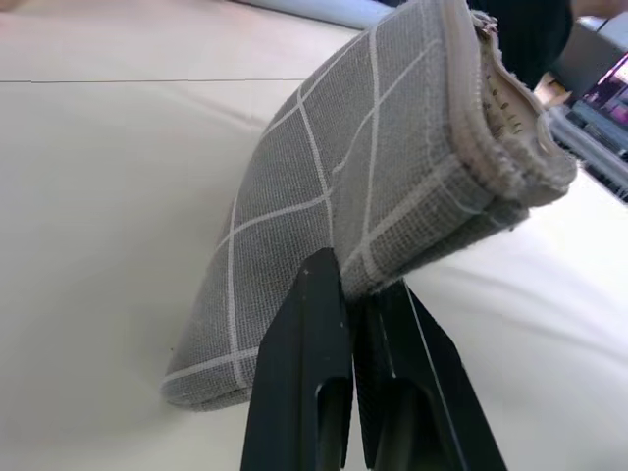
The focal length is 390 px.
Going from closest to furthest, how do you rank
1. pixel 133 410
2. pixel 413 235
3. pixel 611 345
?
1. pixel 413 235
2. pixel 133 410
3. pixel 611 345

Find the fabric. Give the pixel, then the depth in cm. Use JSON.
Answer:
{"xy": [324, 186], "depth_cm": 11.7}

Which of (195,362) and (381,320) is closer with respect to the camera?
(381,320)

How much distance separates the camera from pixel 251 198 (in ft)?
0.446

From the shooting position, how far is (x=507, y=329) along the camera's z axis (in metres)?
0.216

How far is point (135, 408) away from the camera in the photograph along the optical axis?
107 millimetres

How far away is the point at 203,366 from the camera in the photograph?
10.5 cm

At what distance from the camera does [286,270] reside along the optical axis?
0.111 meters

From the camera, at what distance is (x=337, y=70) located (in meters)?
0.133

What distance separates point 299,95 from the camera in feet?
0.482

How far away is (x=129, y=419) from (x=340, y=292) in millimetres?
77

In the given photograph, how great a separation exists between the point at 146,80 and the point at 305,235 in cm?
17.4

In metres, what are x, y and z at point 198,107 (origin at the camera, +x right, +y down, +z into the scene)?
(-0.068, -0.078, 0.231)

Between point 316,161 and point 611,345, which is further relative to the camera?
point 611,345

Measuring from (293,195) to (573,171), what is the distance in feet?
0.251

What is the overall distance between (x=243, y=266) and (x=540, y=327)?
7.89 inches

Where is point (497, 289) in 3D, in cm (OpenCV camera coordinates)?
(11.4, 3.2, 23.7)

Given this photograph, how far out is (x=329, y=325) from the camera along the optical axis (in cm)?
6.4
